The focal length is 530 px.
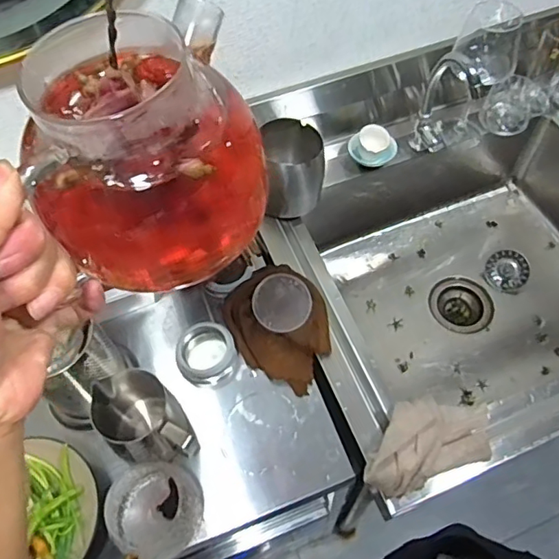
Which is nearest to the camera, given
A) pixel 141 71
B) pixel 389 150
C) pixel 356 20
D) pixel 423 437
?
pixel 141 71

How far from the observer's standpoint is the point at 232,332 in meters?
0.715

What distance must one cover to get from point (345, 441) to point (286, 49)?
0.549 m

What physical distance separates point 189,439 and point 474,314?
61.0 centimetres

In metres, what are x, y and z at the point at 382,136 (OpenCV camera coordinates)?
(0.167, -0.231, 0.839)

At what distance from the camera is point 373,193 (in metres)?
1.067

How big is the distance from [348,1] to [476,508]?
113.7 centimetres

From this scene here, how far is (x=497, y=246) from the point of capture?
1.036 meters

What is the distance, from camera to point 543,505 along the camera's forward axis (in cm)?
127.7

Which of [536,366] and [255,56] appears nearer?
[255,56]

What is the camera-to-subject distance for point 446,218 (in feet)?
3.415

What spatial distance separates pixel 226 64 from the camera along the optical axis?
73.5 cm

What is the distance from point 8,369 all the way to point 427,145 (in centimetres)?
76.1

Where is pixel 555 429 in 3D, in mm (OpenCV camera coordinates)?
(335, 181, 649)

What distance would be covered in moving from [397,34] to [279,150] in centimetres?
26.4

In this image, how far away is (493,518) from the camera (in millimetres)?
1270

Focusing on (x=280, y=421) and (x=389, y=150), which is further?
(x=389, y=150)

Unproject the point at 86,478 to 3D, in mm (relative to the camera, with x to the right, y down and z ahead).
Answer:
(-213, 220, 602)

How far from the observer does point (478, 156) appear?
107.1 cm

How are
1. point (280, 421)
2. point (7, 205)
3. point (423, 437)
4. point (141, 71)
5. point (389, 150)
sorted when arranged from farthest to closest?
point (389, 150), point (280, 421), point (423, 437), point (141, 71), point (7, 205)

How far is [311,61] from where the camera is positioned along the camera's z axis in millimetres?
790

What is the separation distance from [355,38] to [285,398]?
539mm
